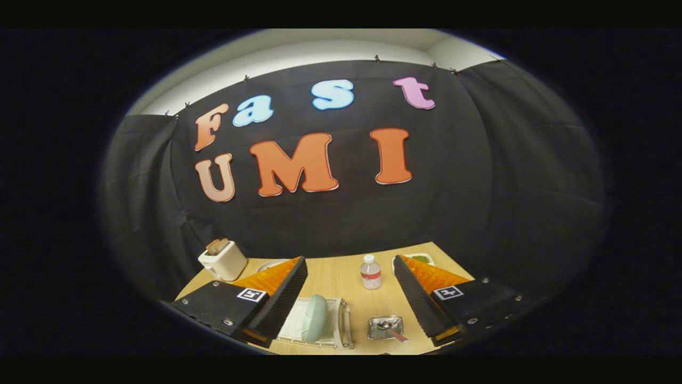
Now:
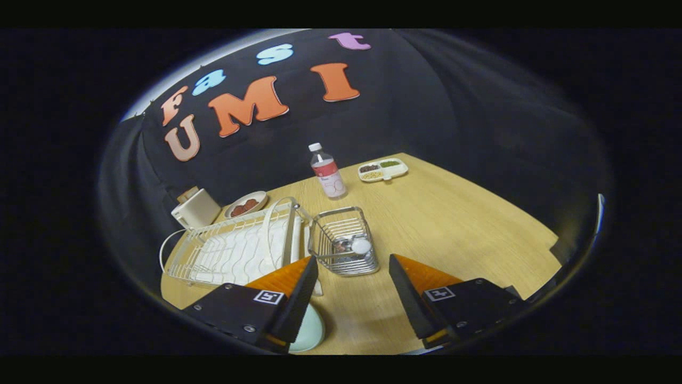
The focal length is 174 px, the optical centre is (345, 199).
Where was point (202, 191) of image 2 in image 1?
[233, 244]
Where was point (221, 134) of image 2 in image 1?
[261, 192]
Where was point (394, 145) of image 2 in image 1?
[426, 236]
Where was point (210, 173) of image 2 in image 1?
[242, 225]
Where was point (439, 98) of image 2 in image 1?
[479, 188]
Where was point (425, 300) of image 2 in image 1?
on the gripper
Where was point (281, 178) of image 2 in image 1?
[315, 248]
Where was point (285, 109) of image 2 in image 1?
[335, 184]
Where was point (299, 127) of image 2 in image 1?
[343, 205]
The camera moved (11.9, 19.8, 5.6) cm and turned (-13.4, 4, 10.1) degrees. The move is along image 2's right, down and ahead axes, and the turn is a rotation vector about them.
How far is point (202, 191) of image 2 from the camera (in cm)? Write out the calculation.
Match in image 1: (233, 244)
Lens distortion: too large to triangulate
Depth by eye ≈ 55.1 cm
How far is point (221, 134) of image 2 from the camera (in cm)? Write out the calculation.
Match in image 1: (261, 192)
Lens distortion: too large to triangulate
Depth by eye ≈ 55.6 cm
